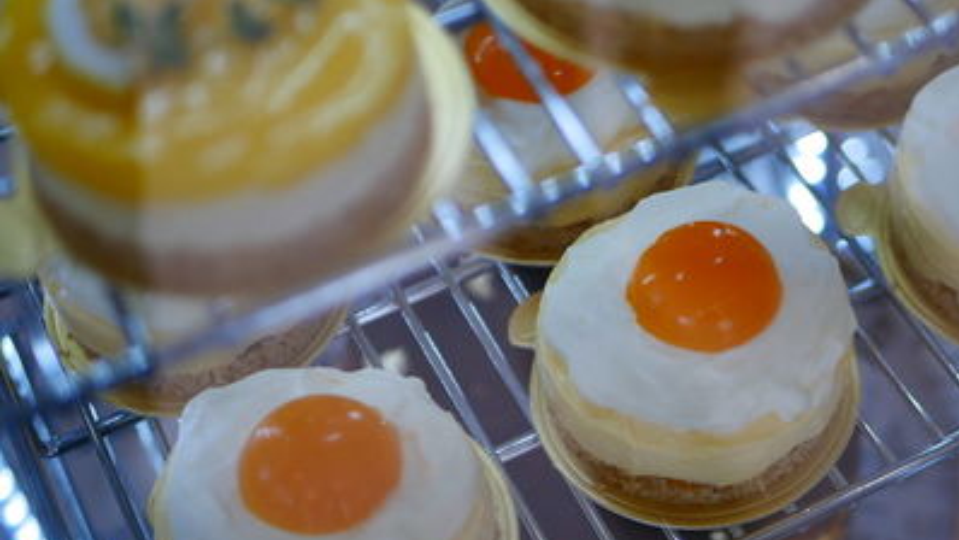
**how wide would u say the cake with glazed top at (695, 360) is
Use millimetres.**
79

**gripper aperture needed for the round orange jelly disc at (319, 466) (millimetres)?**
38

